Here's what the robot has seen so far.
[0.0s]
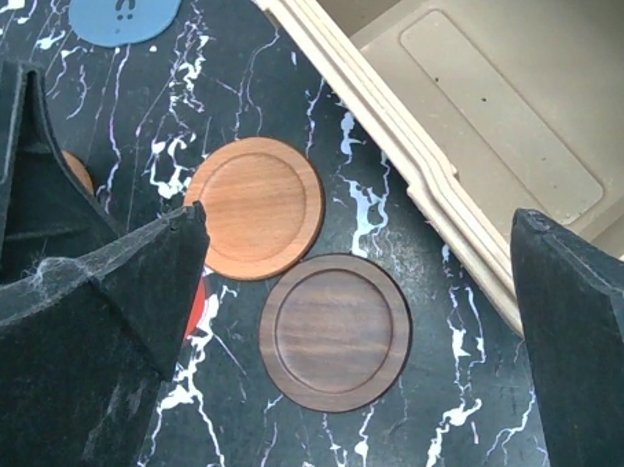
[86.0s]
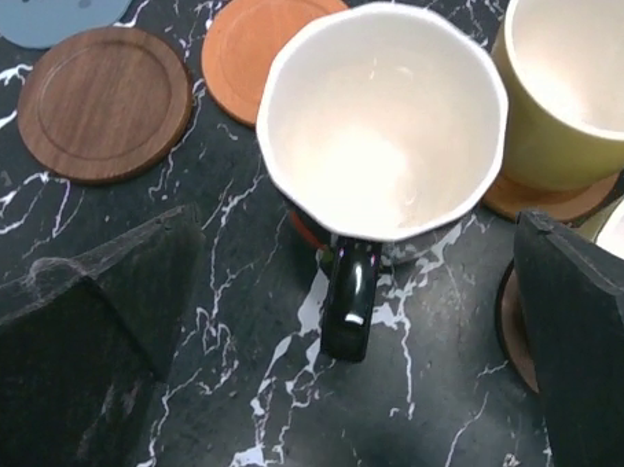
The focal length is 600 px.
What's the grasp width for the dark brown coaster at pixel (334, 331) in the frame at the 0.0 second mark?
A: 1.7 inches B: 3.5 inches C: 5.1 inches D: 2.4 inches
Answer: B
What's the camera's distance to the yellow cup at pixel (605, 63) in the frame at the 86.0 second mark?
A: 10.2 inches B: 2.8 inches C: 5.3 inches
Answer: A
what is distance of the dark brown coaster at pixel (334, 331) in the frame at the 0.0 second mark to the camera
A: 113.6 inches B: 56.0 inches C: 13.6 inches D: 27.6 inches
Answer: C
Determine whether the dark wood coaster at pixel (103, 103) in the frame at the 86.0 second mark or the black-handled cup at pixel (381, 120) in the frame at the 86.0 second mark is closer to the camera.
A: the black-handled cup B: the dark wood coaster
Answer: A
